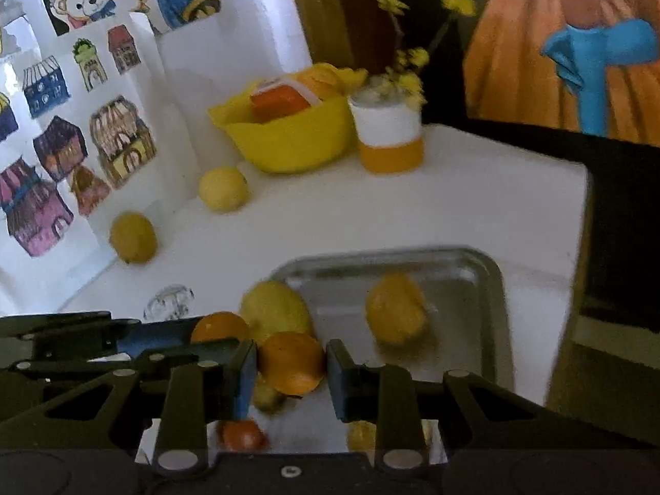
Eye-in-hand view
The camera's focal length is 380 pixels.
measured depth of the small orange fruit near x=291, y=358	5.3 inches.
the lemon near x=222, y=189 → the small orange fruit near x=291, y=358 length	14.0 inches.
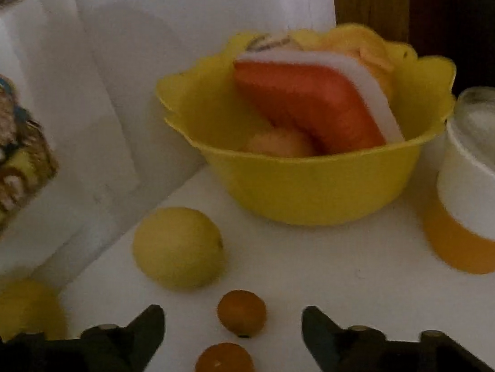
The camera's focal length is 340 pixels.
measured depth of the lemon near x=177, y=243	8.2 inches.
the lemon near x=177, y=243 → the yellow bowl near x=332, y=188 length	3.9 inches.
